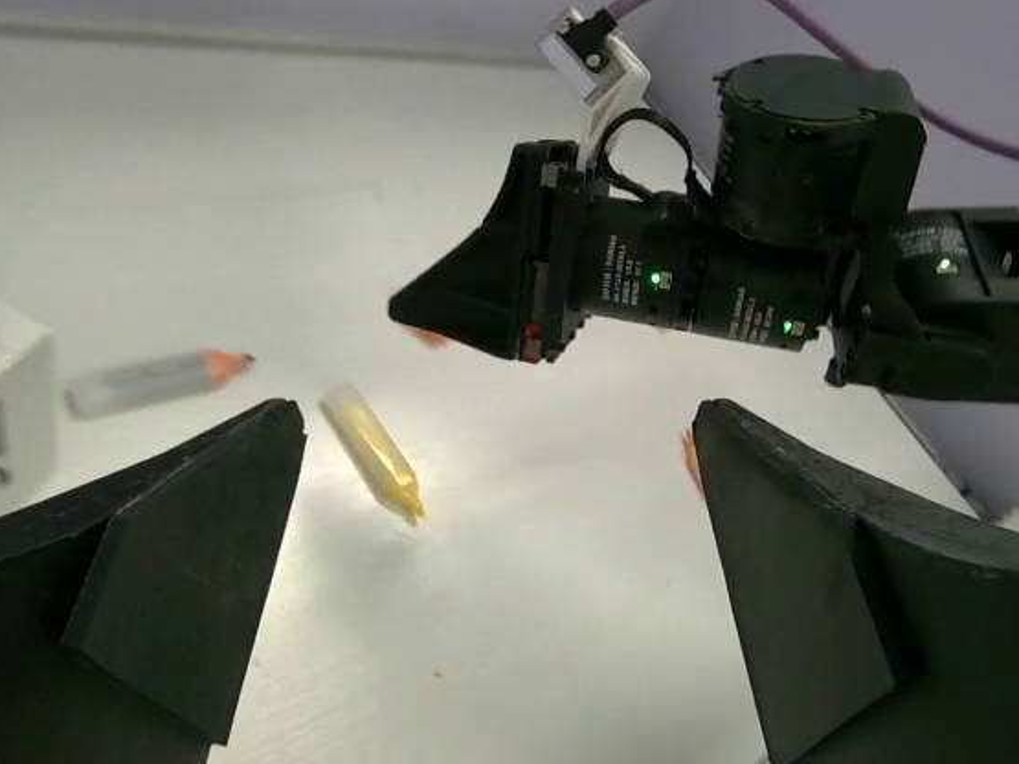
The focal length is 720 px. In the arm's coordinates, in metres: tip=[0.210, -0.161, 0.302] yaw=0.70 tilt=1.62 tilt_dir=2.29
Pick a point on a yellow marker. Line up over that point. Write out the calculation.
Yellow marker: pixel (375, 452)
Where the gripper would land: (265, 734)
Offset right in the image: about 0.029 m
Offset up in the image: about 0.160 m
Image right, in the arm's axes = (cos(yaw), sin(yaw)) = (cos(0.70), sin(0.70)) = (0.765, 0.644)
Image up, in the arm's axes = (-sin(yaw), cos(yaw)) = (-0.644, 0.765)
Move = offset right * image right + offset up * image up = 0.029 * (0.765, 0.644) + 0.160 * (-0.644, 0.765) = (-0.081, 0.141) m
Goal = tip + move = (0.210, -0.161) + (-0.081, 0.141) = (0.129, -0.020) m
Distance to move = sqrt((-0.081)^2 + 0.141^2) = 0.163 m
Lined up to begin with (within 0.02 m)? 0.163 >= 0.02, so no
